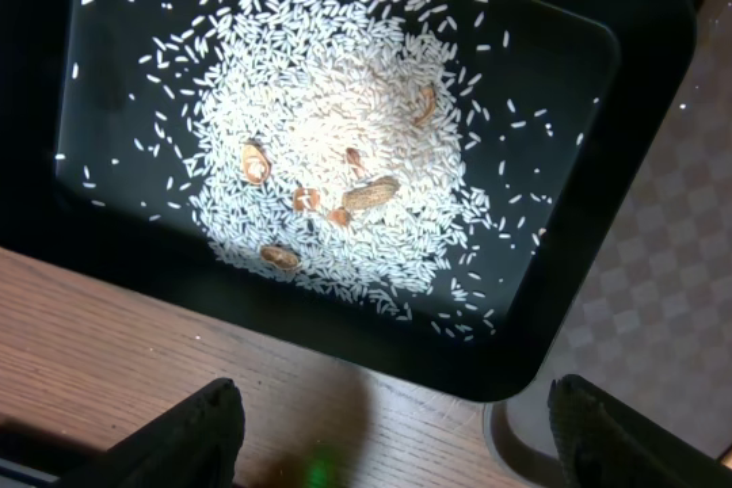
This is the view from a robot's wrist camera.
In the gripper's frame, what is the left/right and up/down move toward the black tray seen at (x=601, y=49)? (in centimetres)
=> 9.4 to the right; 6.5 up
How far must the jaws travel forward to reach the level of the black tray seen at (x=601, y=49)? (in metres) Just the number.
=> 0.142
